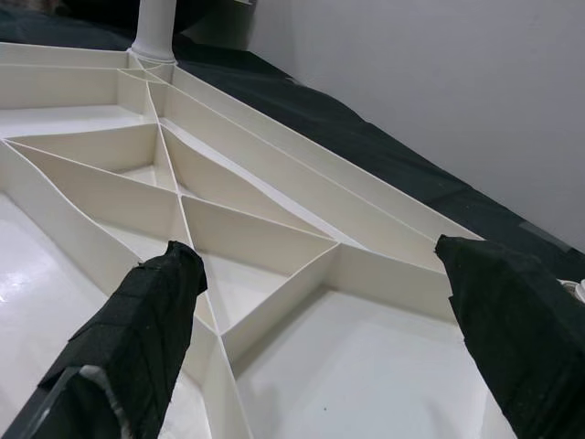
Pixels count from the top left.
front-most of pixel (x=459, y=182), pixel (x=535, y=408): pixel (x=535, y=408)
